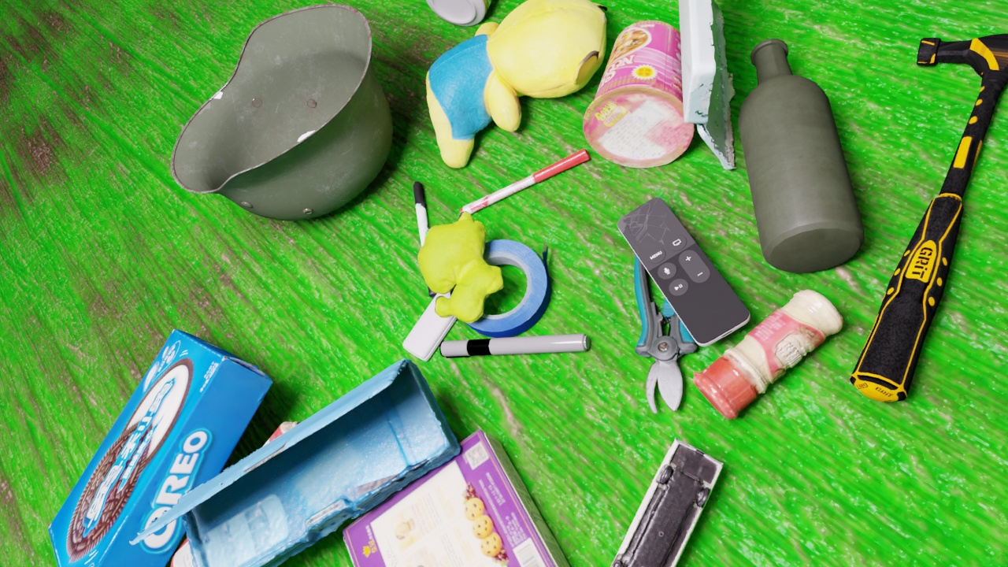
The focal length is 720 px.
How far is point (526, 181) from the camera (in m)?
0.72
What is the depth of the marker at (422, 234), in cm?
74.8
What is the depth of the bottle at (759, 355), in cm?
52.4
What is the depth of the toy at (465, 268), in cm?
65.3
